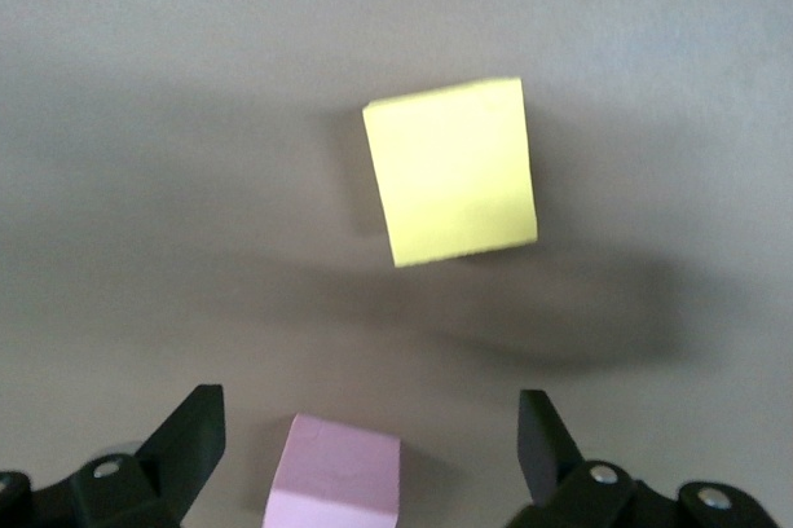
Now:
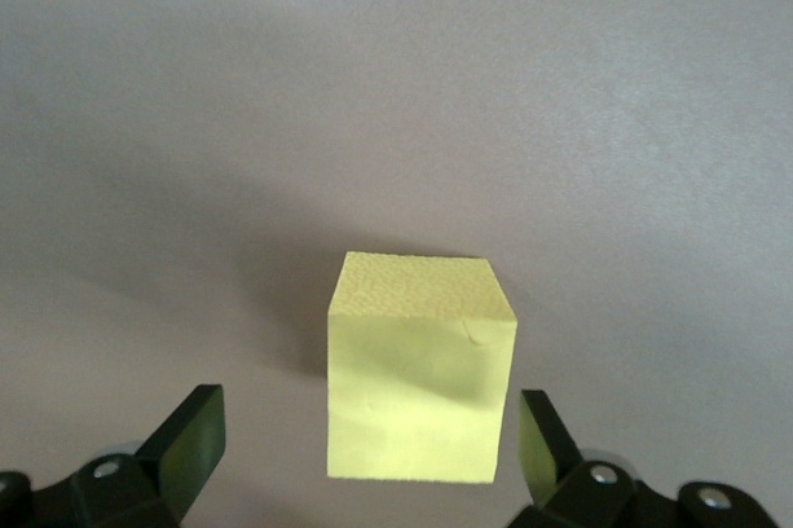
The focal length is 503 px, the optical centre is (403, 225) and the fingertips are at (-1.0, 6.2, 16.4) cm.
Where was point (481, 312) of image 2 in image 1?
[491, 84]
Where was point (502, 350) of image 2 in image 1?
[514, 106]
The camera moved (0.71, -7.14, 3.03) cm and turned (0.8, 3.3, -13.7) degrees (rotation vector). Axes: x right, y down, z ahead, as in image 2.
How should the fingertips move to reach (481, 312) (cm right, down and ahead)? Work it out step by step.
Match in image 1: (491, 84)
Lens distortion: small
Without the rotation = (491, 84) rotated by (-0.8, -3.3, 13.7) degrees = (491, 114)
Shift in y = 114 - 312 = -198 px
Pixels from centre = 114 - 225 = -111 px
Depth = (focal length * move down - pixels from centre * move ahead) / shift = (503 * (-7.14) - (-111) * 3.03) / (-198) = (-3591.42 - (-336.33)) / (-198) = -3255.09 / (-198) = 16.4 cm
Right of the camera = (x - centre x) * depth / focal length = (481 - 403) * 16.4 / 503 = 2.5 cm
Down from the camera = (y - centre y) * depth / focal length = (312 - 225) * 16.4 / 503 = 2.8 cm
Offset = (right, down, depth) - fingertips = (2.5, 2.8, 16.4) - (-1.0, 6.2, 16.4) = (3.5, -3.4, 0.0) cm
Between the fingers? no
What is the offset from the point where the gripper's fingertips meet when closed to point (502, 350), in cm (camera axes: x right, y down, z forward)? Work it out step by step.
Match in image 1: (514, 106)
Lens distortion: small
Without the rotation = (514, 106) rotated by (-0.8, -3.3, 13.7) degrees = (508, 141)
Shift in y = 141 - 350 = -209 px
Pixels from centre = 141 - 225 = -84 px
Depth = (focal length * move down - pixels from centre * move ahead) / shift = (503 * (-7.14) - (-84) * 3.03) / (-209) = (-3591.42 - (-254.52)) / (-209) = -3336.9 / (-209) = 16.0 cm
Right of the camera = (x - centre x) * depth / focal length = (502 - 403) * 16.0 / 503 = 3.1 cm
Down from the camera = (y - centre y) * depth / focal length = (350 - 225) * 16.0 / 503 = 4.0 cm
Offset = (right, down, depth) - fingertips = (3.1, 4.0, 16.0) - (-1.0, 6.2, 16.4) = (4.1, -2.2, -0.4) cm
Between the fingers? no
